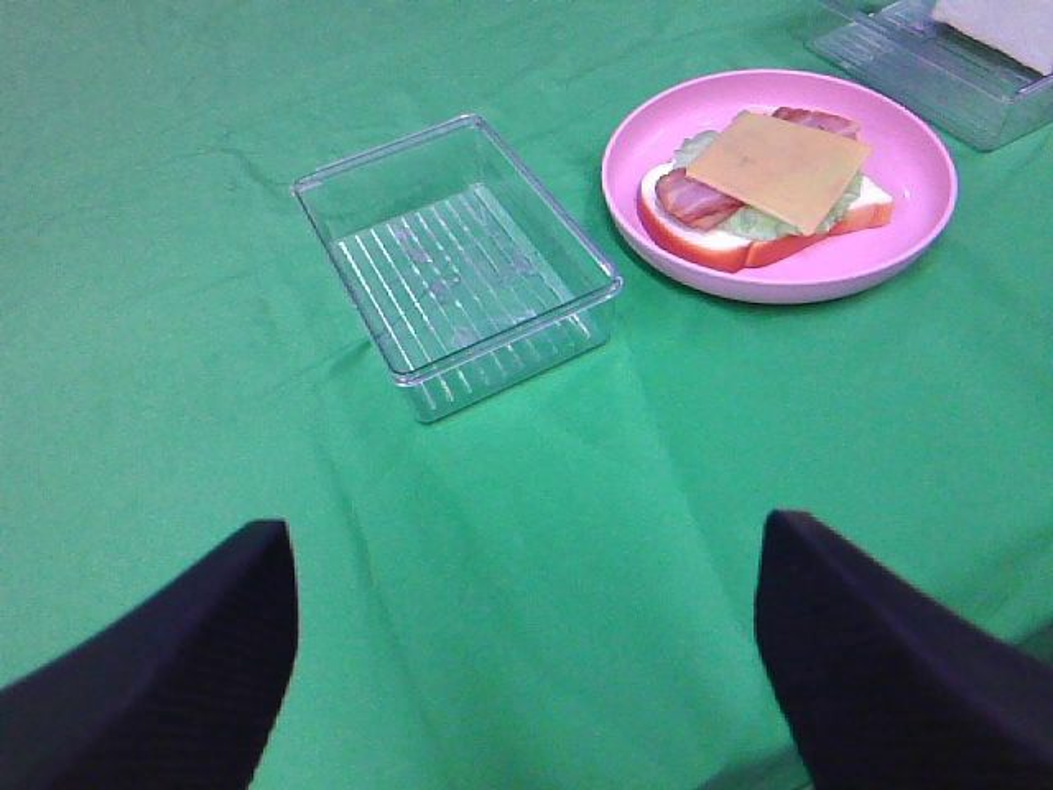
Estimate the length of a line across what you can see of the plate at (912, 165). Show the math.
Real size: about 20.7 cm
Edge pixels: (603, 186), (956, 186)
Apparent size = 956 - 603 = 353 px
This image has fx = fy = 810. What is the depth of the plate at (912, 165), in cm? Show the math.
Depth = focal length * real size / apparent size = 810 * 20.7 / 353 = 47.5 cm
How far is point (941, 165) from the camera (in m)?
0.498
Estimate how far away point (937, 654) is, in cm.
8.0
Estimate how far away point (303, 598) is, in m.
0.384
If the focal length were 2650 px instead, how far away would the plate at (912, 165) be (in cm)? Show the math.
Depth = focal length * real size / apparent size = 2650 * 20.7 / 353 = 155.4 cm
